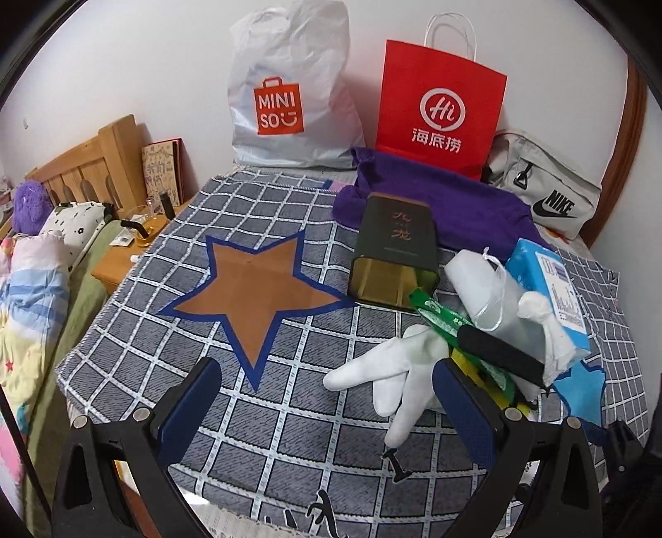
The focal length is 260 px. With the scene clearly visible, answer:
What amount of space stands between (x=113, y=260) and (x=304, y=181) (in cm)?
56.3

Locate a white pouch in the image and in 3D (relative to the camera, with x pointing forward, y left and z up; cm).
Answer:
(483,285), at (18.7, -13.4, 0.2)

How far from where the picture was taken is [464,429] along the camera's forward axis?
0.074 metres

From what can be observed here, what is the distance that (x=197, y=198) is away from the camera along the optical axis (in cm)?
35.6

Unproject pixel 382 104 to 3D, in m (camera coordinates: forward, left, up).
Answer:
(0.367, -0.101, 0.333)

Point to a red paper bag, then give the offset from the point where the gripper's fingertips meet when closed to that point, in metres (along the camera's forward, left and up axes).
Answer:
(437, 108), offset (0.208, -0.199, 0.355)

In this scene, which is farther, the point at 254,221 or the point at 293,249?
the point at 254,221

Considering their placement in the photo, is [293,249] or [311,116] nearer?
[293,249]

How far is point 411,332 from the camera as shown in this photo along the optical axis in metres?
0.213

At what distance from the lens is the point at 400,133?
1.314 ft

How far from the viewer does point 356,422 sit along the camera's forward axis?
7.03 inches

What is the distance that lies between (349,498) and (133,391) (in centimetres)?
20.4

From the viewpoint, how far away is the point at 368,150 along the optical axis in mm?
430

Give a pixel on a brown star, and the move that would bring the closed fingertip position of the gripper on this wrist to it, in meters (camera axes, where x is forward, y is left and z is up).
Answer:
(252, 289), offset (0.125, 0.077, 0.032)

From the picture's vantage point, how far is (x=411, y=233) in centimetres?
23.4

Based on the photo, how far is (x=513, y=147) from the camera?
354 millimetres

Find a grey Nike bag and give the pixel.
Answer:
(547, 186)

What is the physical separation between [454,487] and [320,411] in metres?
0.135

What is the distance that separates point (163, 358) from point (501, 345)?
290mm

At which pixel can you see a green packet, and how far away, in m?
[446,322], 0.180 m

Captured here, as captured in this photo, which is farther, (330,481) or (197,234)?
(197,234)

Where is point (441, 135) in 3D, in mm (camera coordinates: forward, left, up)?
(378, -214, 283)

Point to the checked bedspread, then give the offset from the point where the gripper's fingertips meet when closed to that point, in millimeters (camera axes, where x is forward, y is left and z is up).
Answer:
(289, 414), offset (50, 29, -64)
